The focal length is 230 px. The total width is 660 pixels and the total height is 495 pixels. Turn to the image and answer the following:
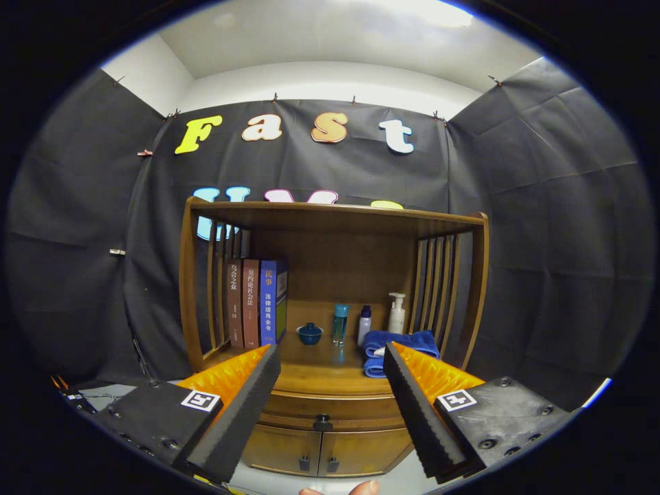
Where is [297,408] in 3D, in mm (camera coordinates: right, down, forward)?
(-63, 342, 314)

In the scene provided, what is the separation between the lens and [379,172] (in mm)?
1134

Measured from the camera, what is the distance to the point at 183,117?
116.6cm

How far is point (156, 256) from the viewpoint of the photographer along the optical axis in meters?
0.977

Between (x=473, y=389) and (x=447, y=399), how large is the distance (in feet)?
0.043

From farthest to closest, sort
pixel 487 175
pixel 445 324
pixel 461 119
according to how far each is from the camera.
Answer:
pixel 461 119, pixel 487 175, pixel 445 324

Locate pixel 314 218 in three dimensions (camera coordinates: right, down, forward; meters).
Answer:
(-0.030, -0.066, 0.437)

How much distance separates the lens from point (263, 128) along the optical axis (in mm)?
1177

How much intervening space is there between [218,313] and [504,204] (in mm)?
1183

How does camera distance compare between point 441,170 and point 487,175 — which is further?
point 441,170

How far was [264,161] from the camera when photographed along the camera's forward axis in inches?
43.95

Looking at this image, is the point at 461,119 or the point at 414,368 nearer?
the point at 414,368

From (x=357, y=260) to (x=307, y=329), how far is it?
0.281 m

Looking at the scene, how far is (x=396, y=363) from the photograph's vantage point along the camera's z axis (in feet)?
0.360

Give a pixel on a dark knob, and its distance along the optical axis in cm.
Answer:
(322,422), 30.5 cm

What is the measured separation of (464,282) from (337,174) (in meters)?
0.882

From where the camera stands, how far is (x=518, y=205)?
696 millimetres

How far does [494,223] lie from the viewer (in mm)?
842

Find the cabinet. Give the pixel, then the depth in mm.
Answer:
[328,385], 366 mm
